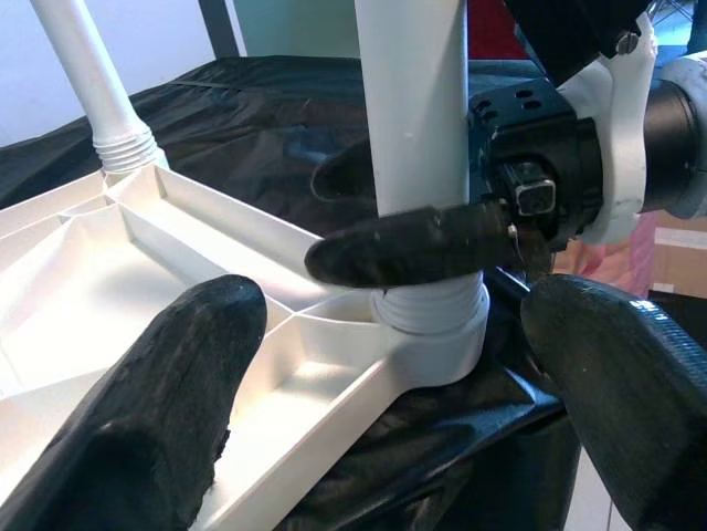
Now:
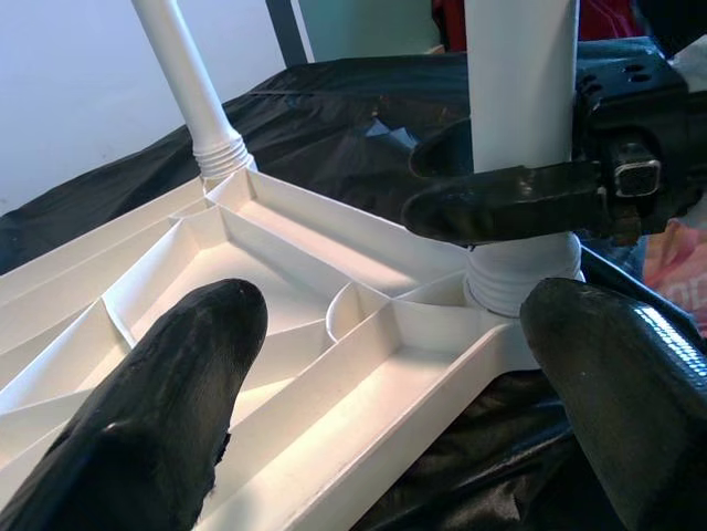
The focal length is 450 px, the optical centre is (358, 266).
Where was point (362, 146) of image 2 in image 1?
[283, 148]
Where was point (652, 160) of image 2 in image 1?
[547, 180]
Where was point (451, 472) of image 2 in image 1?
[349, 500]
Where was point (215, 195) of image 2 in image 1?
[117, 191]
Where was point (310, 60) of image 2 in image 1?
[243, 53]
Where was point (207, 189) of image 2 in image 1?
[108, 185]
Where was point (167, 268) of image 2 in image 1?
[53, 270]
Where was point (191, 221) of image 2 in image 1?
[86, 220]
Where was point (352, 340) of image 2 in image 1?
hidden
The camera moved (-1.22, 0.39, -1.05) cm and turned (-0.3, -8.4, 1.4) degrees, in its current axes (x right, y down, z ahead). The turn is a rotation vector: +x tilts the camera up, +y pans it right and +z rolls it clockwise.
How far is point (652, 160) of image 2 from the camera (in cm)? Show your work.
Same point in image 1: (547, 180)
Lens distortion: small
Without the rotation = (547, 180) rotated by (0.3, 8.4, -1.4) degrees = (628, 165)
Disparity in x = 628 - 652 = -24 px
Pixels from centre = 628 - 358 = 270 px
Depth = (focal length * move right - pixels from centre * move ahead) / disparity = (450 * (-1.22) - 270 * (-1.05)) / (-24) = (-549 - (-283.5)) / (-24) = -265.5 / (-24) = 11.1 cm
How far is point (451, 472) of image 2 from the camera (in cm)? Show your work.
Same point in image 1: (349, 500)
Lens distortion: small
Without the rotation = (349, 500) rotated by (0.3, 8.4, -1.4) degrees = (421, 498)
Disparity in x = 421 - 451 = -30 px
Pixels from centre = 421 - 358 = 63 px
Depth = (focal length * move right - pixels from centre * move ahead) / disparity = (450 * (-1.22) - 63 * (-1.05)) / (-30) = (-549 - (-66.15)) / (-30) = -482.85 / (-30) = 16.1 cm
